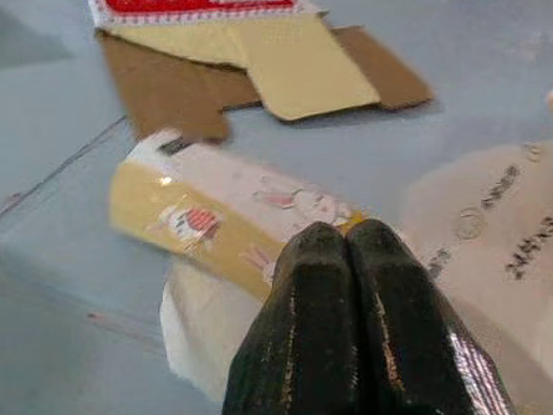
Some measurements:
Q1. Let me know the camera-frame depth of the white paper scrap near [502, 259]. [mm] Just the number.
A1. 124

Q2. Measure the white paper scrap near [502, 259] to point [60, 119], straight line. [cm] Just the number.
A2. 12.5

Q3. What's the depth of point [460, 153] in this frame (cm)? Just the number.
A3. 16.7

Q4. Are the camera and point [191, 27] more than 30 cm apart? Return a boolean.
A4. false

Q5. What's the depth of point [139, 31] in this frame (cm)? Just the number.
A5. 17.2

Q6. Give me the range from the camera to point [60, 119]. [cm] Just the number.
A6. 14.4

